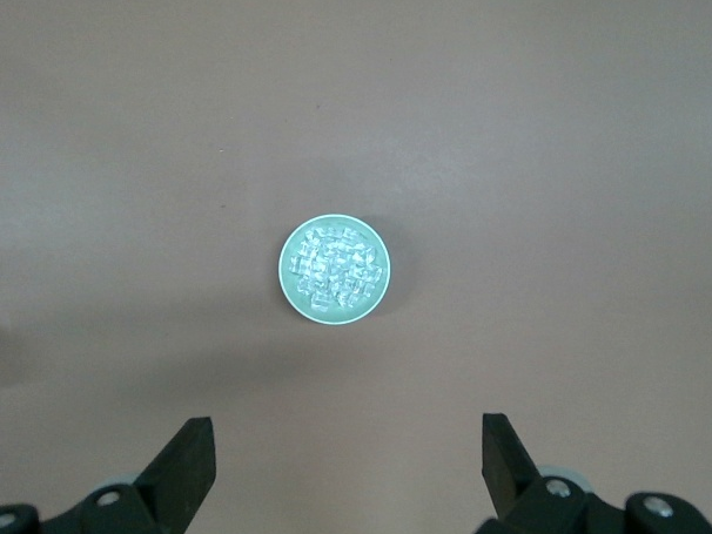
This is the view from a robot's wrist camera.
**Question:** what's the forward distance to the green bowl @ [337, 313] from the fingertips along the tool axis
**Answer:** Approximately 16.1 inches.

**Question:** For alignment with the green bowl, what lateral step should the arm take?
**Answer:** Left 1.5 inches.

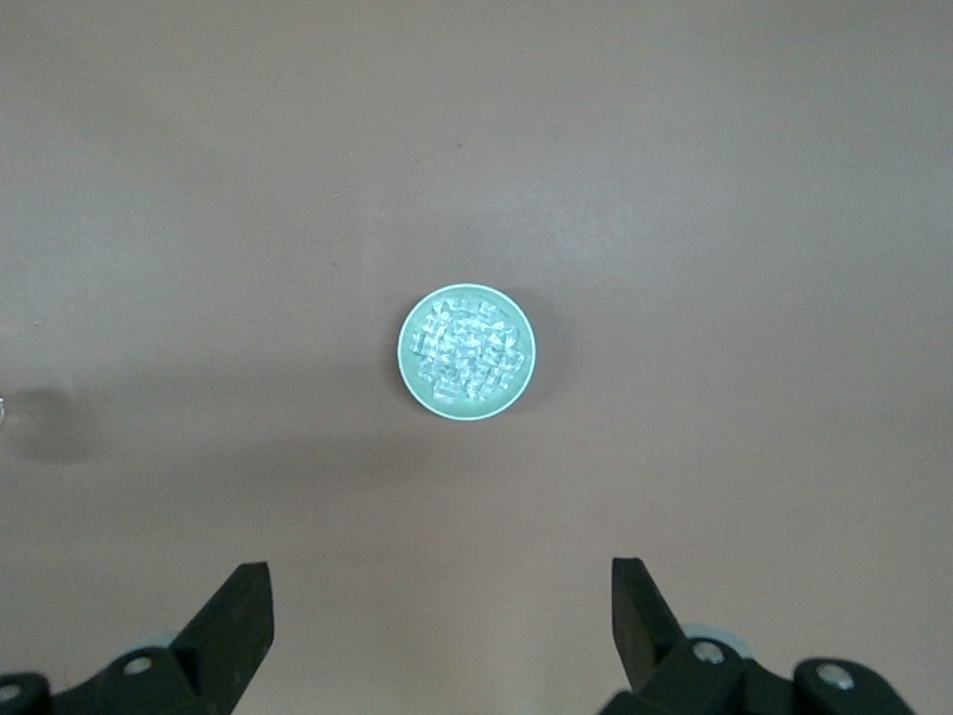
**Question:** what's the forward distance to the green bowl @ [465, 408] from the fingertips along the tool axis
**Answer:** Approximately 16.8 inches.

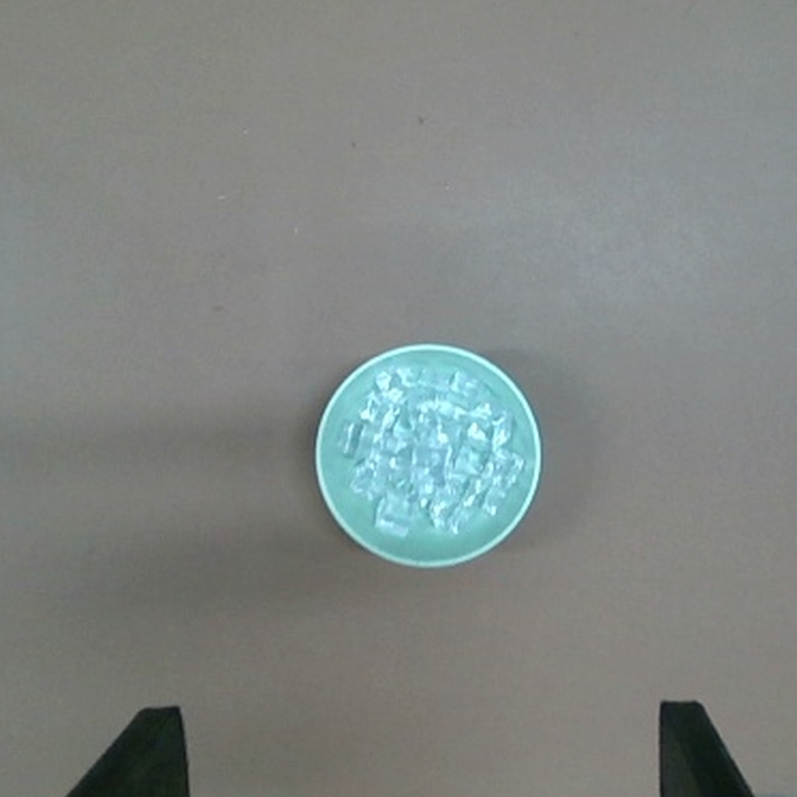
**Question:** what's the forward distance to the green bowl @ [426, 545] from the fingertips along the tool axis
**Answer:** Approximately 14.0 inches.

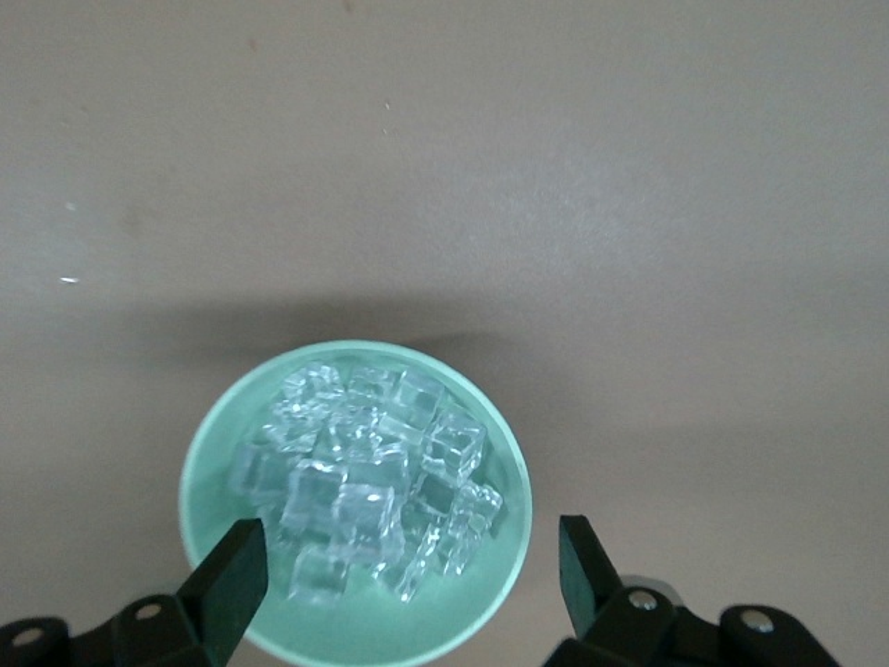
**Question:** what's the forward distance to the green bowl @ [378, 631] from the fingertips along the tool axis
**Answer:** Approximately 2.3 inches.

